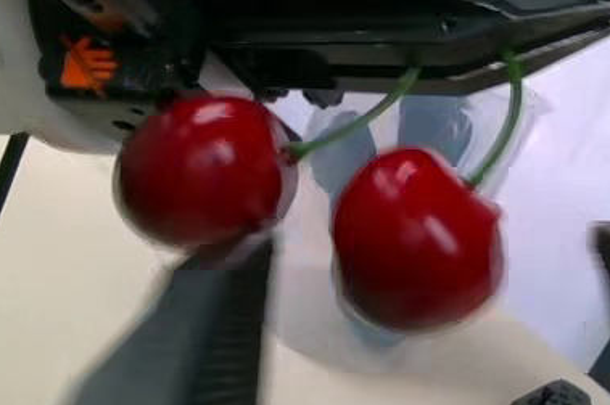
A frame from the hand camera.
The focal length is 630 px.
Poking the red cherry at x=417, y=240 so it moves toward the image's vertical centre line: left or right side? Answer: right
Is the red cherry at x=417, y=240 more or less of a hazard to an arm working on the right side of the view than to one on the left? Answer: more
